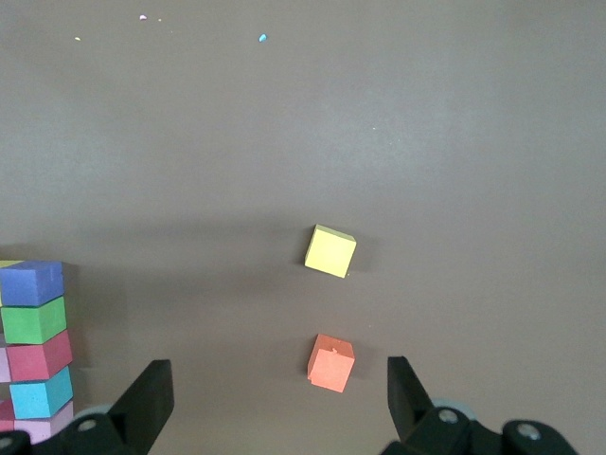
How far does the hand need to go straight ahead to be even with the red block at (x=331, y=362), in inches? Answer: Around 15.3 in to go.
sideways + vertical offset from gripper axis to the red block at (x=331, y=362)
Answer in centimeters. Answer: Shift 5.6 cm right and 19.6 cm down.
